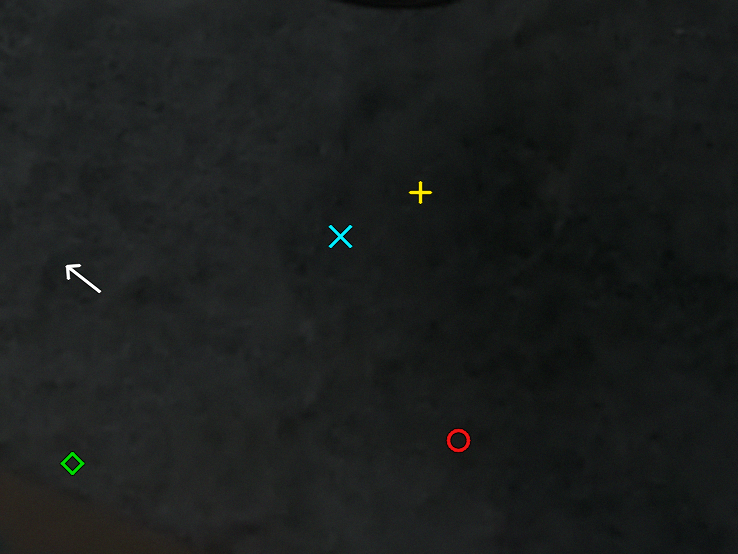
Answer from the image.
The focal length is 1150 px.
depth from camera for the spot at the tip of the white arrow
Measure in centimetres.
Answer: About 19.0cm from the camera.
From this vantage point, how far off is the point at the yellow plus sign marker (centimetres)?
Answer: Maybe 18.4cm.
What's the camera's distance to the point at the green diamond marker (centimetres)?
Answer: The depth is 19.8cm.
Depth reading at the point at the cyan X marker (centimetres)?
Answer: 18.6cm from the camera.
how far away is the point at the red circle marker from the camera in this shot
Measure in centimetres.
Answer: It's 19.3cm away.
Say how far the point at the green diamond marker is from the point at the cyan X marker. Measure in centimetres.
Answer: Somewhere around 6.0cm.
